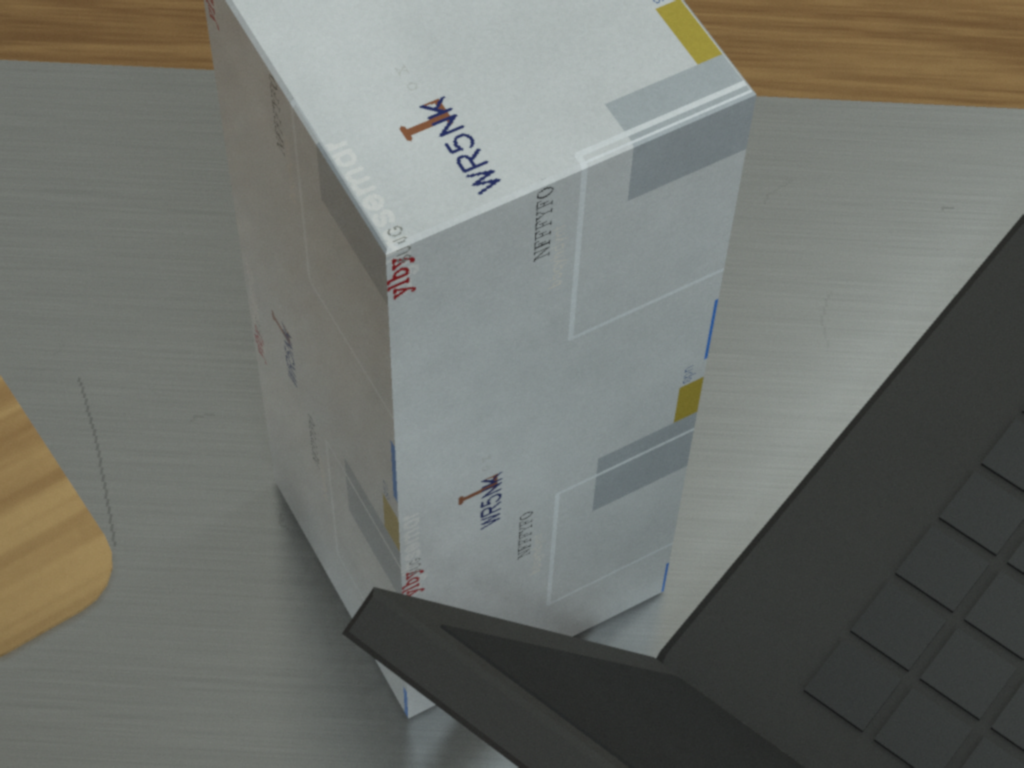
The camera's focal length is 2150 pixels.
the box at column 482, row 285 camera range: 358 millimeters.
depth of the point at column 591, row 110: 351 millimeters.
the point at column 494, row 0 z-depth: 363 millimeters.
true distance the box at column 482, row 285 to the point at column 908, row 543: 187 millimeters.
